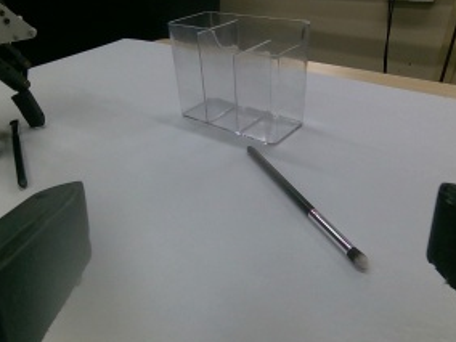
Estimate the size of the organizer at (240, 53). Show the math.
Physical size: about 13.3 cm
Opposite edges: (176, 71), (305, 83)
Size in the image = sqrt((305 - 176)^2 + (83 - 71)^2) = 130 px
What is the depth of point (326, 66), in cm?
56.3
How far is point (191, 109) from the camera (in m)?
0.378
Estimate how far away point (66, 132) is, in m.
0.382
